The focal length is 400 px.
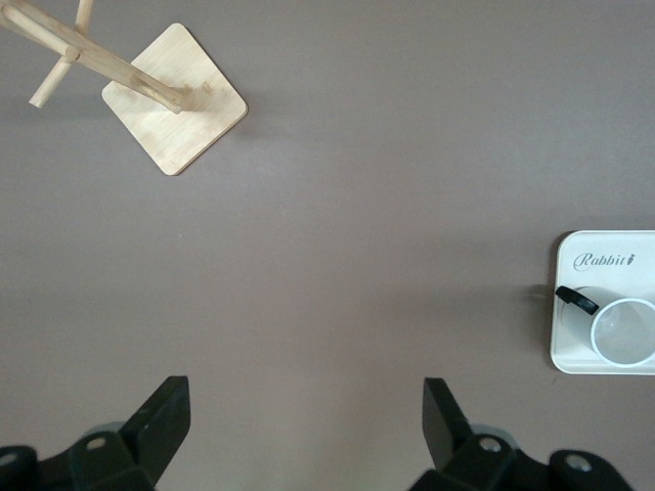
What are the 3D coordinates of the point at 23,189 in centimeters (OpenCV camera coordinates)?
(-48.4, -9.5, 61.8)

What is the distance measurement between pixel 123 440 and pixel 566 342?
65.2 cm

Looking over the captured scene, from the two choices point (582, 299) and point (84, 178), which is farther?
point (84, 178)

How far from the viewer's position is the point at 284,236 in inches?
23.94

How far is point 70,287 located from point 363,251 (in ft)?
1.562

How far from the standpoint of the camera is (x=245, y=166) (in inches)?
23.50

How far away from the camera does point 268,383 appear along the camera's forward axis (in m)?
0.640

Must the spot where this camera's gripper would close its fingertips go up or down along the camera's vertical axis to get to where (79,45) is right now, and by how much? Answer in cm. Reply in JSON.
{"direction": "up", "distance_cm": 24.7}

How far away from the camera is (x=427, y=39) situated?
1.839 feet

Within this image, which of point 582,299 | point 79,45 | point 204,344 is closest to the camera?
point 79,45

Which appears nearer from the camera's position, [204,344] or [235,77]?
[235,77]

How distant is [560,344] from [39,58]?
90.0 cm

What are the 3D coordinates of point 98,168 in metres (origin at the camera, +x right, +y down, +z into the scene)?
(-0.358, -0.126, 0.608)

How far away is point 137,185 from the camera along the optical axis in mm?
609

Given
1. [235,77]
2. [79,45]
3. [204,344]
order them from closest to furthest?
[79,45] < [235,77] < [204,344]

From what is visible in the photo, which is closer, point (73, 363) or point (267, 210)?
point (267, 210)

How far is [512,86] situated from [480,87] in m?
0.045

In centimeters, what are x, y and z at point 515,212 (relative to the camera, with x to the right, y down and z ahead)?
(27.4, -5.6, 58.6)

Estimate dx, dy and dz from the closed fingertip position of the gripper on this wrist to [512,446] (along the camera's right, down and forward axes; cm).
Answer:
(5.9, -1.0, -6.0)

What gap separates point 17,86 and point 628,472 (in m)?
1.126

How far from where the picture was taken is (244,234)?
24.04 inches

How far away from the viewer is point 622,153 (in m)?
0.567

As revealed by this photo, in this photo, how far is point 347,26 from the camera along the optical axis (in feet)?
1.849

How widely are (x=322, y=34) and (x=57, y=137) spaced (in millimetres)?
433

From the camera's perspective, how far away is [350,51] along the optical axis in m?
0.568

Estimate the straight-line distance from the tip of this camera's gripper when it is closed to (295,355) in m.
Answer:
0.481

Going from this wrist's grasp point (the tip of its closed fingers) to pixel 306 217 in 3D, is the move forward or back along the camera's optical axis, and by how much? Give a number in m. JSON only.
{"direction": "forward", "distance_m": 0.438}
